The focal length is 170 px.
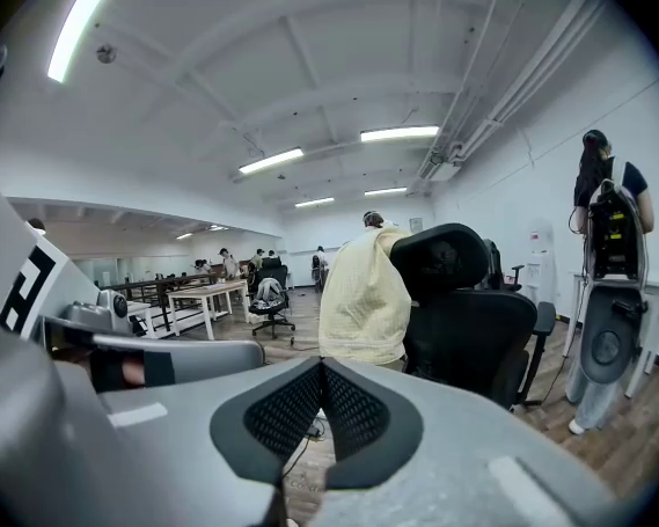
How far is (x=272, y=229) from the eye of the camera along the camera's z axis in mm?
5772

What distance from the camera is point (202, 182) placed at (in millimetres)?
3072

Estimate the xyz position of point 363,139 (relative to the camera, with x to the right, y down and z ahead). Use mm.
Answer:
(526, -1915, 2379)

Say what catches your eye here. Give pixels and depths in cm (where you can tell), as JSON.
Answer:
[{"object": "headrest", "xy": [449, 256], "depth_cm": 27.3}, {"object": "armrest", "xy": [542, 317]}]

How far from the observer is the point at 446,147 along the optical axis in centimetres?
295.5

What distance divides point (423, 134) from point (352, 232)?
11.884 feet

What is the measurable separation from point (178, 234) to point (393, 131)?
22.983ft

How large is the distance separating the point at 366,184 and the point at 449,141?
2750mm

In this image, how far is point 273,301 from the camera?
2338 mm

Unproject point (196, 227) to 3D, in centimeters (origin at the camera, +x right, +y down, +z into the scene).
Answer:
(-447.4, -125.7, 497.8)

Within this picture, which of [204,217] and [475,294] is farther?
[204,217]

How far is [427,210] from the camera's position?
540.2 centimetres

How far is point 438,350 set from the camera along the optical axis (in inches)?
18.84

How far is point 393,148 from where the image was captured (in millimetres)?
3525

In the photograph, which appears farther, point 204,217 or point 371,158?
point 371,158

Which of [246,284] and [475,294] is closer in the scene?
[475,294]

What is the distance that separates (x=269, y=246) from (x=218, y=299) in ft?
8.40

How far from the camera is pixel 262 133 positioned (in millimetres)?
2809
